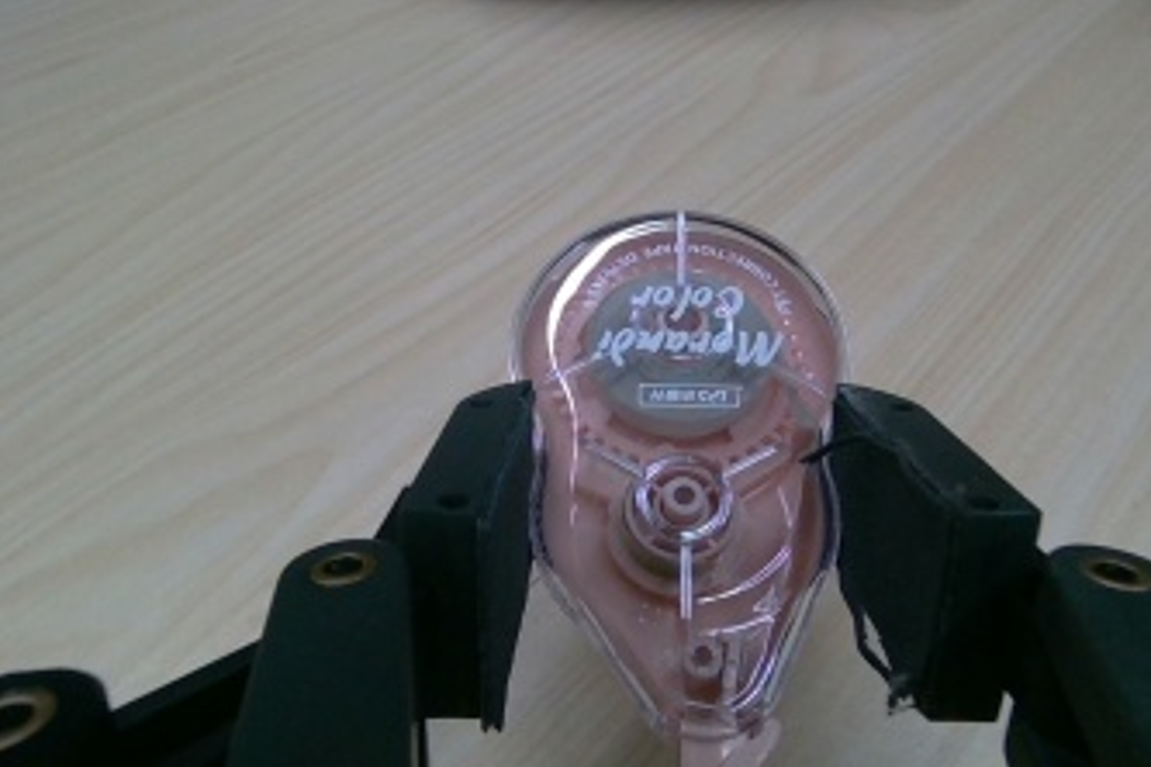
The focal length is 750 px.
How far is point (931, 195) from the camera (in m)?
0.222
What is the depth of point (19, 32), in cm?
32.0
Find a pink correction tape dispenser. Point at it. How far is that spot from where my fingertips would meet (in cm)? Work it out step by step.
Where the fingertips would meet: pixel (686, 457), depth ≈ 11.4 cm
Pink correction tape dispenser: pixel (675, 326), depth ≈ 9.6 cm
Ahead = object depth − fingertip depth = 9.6 − 11.4 = -1.8 cm
Right of the fingertips ≈ -0.3 cm
Down from the fingertips ≈ -1.8 cm
Straight-line distance = √(ahead² + right² + down²) = √((-1.8)² + (-0.3)² + (-1.8)²) = 2.6 cm
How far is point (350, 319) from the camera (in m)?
0.199
